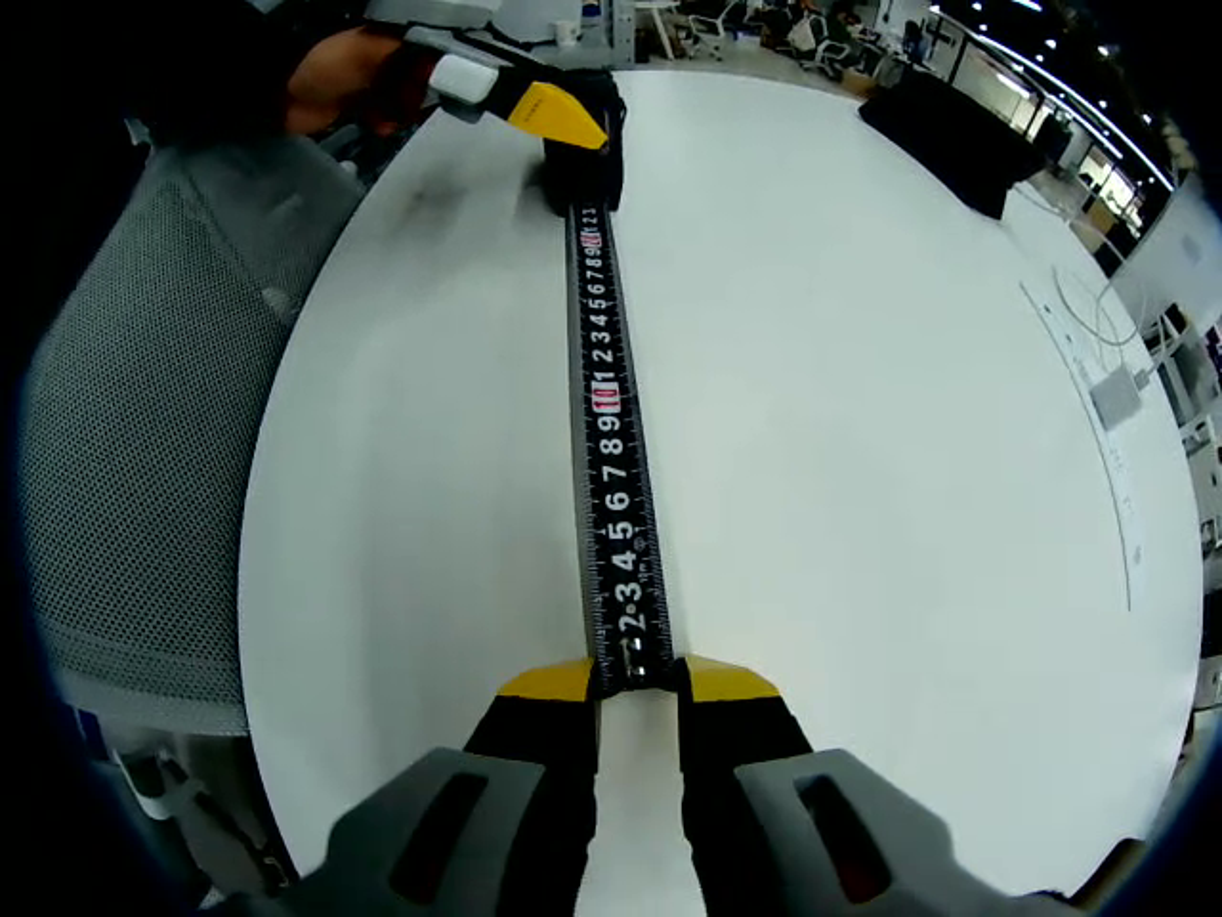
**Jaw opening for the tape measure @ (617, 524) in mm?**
24

